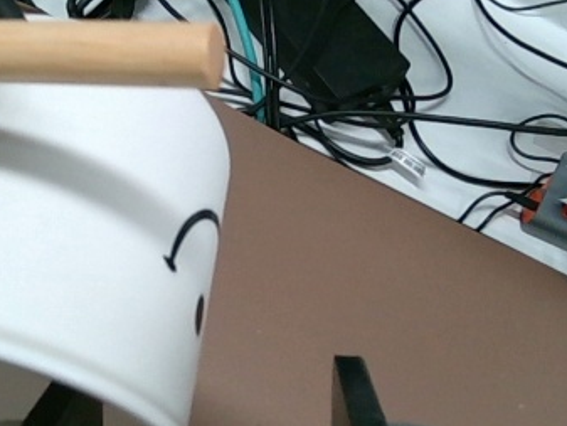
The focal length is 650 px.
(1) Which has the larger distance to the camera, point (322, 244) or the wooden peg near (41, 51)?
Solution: point (322, 244)
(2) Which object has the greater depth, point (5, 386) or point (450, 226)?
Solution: point (450, 226)
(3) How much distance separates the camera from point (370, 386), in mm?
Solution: 148 mm
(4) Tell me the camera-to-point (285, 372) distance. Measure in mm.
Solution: 418 mm
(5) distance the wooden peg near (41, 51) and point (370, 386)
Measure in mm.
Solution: 99 mm
